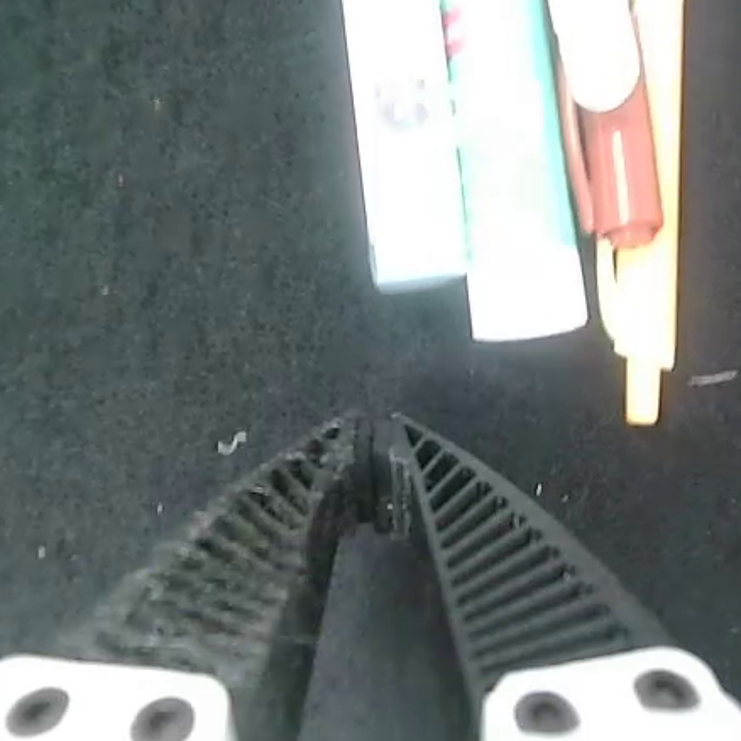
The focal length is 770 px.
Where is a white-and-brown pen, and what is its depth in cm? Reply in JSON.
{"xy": [611, 129], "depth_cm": 13.8}
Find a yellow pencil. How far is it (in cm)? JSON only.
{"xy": [648, 300], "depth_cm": 14.4}
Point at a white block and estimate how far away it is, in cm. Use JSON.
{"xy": [398, 110], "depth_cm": 13.6}
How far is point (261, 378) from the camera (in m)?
0.142
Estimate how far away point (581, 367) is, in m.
0.146
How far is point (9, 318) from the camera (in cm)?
14.1
